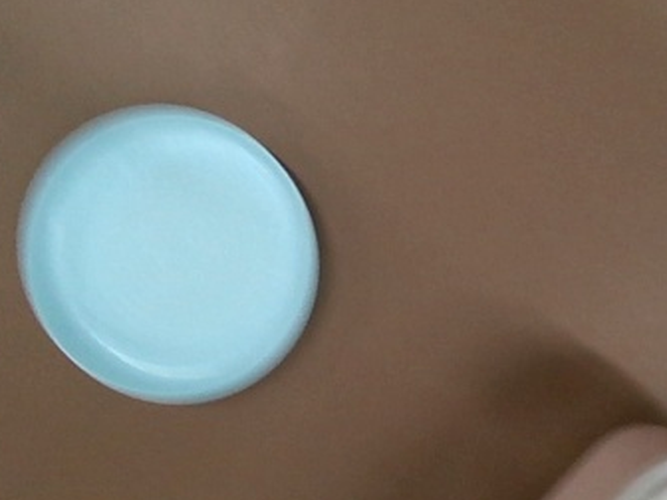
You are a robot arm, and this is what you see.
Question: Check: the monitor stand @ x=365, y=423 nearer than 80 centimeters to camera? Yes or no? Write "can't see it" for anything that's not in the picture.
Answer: can't see it

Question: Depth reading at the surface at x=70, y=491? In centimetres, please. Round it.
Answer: 55

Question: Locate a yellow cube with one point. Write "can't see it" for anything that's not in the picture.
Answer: can't see it

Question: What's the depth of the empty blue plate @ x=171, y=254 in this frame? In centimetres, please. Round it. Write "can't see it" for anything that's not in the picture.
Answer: 52

